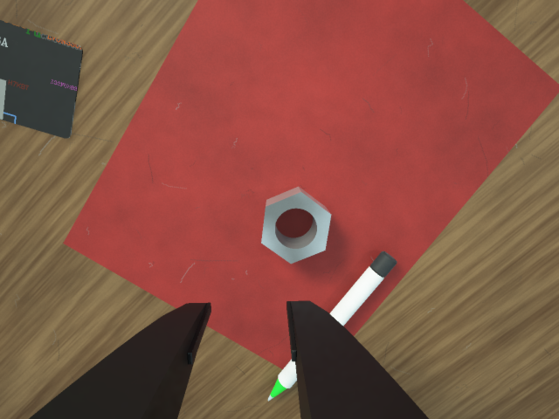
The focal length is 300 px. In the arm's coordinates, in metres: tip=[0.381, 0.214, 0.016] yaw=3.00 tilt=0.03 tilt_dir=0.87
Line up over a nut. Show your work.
Nut: at (304, 242)
Where the gripper would land: (258, 248)
Gap right in the picture: about 0.029 m
Gap up in the picture: about 0.008 m
Picture right, in the arm's axes = (cos(yaw), sin(yaw)) = (cos(3.00), sin(3.00)) = (-0.990, 0.141)
Picture up, in the arm's axes = (-sin(yaw), cos(yaw)) = (-0.141, -0.990)
Move = gap right * picture right + gap up * picture up = 0.029 * (-0.990, 0.141) + 0.008 * (-0.141, -0.990) = (-0.030, -0.004) m
New position = tip + move = (0.381, 0.214) + (-0.030, -0.004) = (0.351, 0.210) m
Distance to move = sqrt((-0.030)^2 + (-0.004)^2) = 0.030 m
Already lined up (within 0.02 m)? 0.030 >= 0.02, so no
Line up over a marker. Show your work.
Marker: at (344, 310)
Where the gripper would land: (258, 248)
Gap right in the picture: about 0.057 m
Gap up in the picture: about -0.040 m
Picture right, in the arm's axes = (cos(yaw), sin(yaw)) = (cos(3.00), sin(3.00)) = (-0.990, 0.141)
Picture up, in the arm's axes = (-sin(yaw), cos(yaw)) = (-0.141, -0.990)
Move = gap right * picture right + gap up * picture up = 0.057 * (-0.990, 0.141) + (-0.040) * (-0.141, -0.990) = (-0.051, 0.048) m
New position = tip + move = (0.381, 0.214) + (-0.051, 0.048) = (0.330, 0.262) m
Distance to move = sqrt((-0.051)^2 + 0.048^2) = 0.070 m
Already lined up (within 0.02 m)? 0.070 >= 0.02, so no
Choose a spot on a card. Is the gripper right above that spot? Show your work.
Card: at (38, 79)
Where the gripper would land: (258, 248)
Gap right in the picture: about -0.125 m
Gap up in the picture: about 0.105 m
Picture right, in the arm's axes = (cos(yaw), sin(yaw)) = (cos(3.00), sin(3.00)) = (-0.990, 0.141)
Picture up, in the arm's axes = (-sin(yaw), cos(yaw)) = (-0.141, -0.990)
Move = gap right * picture right + gap up * picture up = -0.125 * (-0.990, 0.141) + 0.105 * (-0.141, -0.990) = (0.109, -0.122) m
New position = tip + move = (0.381, 0.214) + (0.109, -0.122) = (0.490, 0.092) m
Distance to move = sqrt(0.109^2 + (-0.122)^2) = 0.164 m
Lined up (within 0.02 m)? 0.164 >= 0.02, so no
